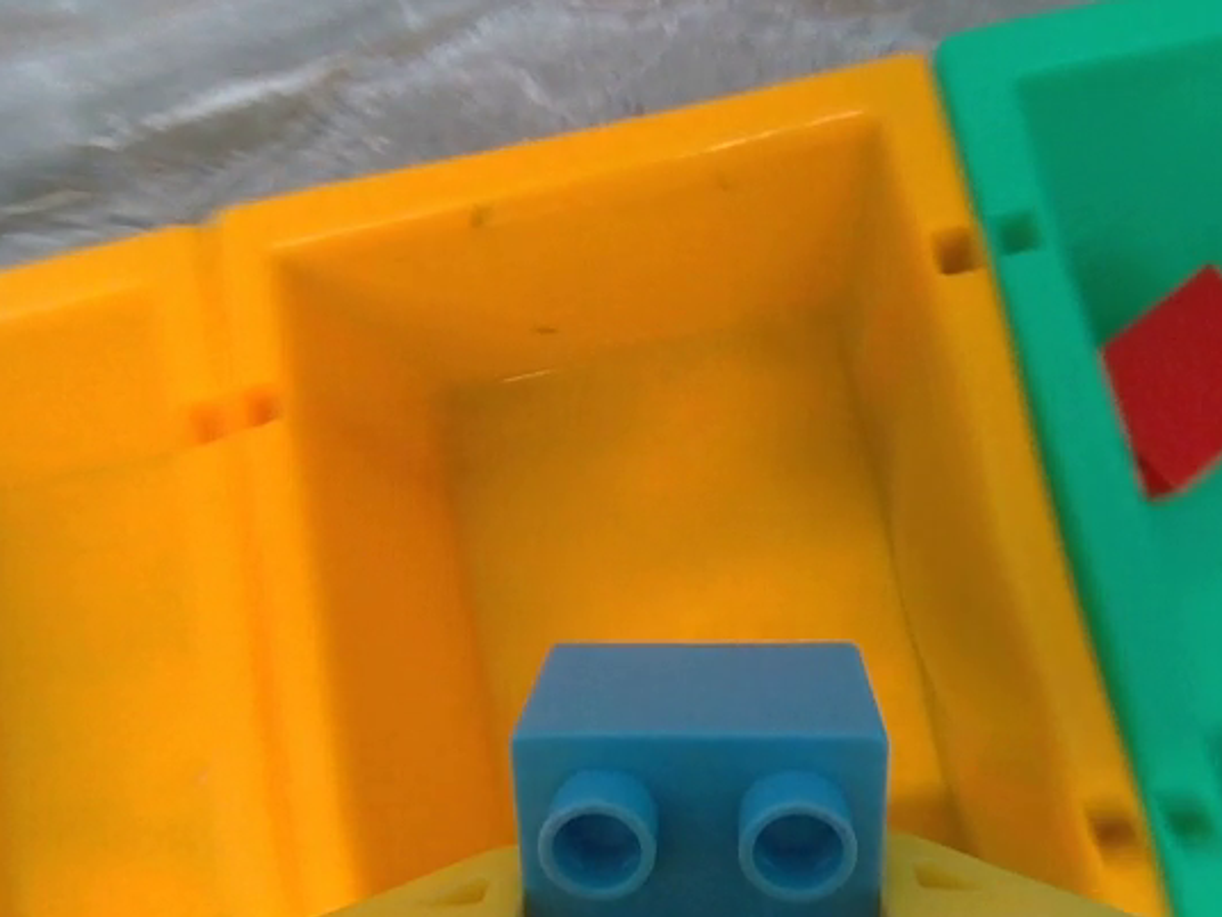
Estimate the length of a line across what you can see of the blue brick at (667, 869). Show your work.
Real span ≈ 2.9 cm
Opposite edges: (523, 869), (881, 869)
Span in pixels = 881 - 523 = 358 px
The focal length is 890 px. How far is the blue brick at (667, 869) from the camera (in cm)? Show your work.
Distance from the camera = focal length * real span / span in pixels = 890 * 2.9 / 358 = 7.2 cm
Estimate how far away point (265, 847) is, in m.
0.129
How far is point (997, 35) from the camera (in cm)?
14.0
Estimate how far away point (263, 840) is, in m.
0.129
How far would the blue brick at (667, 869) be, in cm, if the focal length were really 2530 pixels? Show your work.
Distance from the camera = focal length * real span / span in pixels = 2530 * 2.9 / 358 = 20.5 cm
